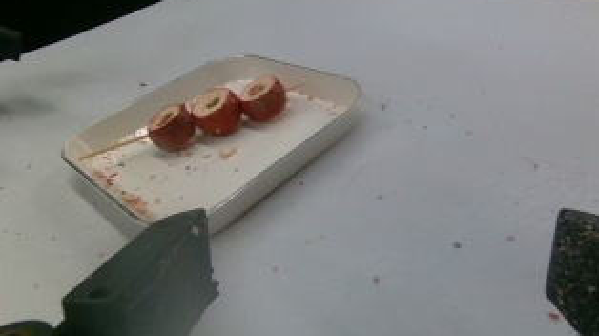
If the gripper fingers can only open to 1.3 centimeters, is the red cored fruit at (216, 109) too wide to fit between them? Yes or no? yes
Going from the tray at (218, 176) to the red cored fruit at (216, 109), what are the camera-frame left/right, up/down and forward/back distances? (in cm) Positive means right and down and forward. [-0.6, -4.1, 1.6]
